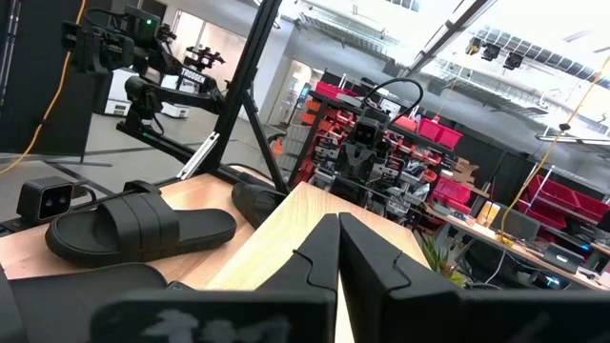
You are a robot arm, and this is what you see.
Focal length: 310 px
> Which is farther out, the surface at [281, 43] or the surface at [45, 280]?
The surface at [281, 43]
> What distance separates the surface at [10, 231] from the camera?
35.7 cm
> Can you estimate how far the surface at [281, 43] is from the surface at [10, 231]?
508.4 cm
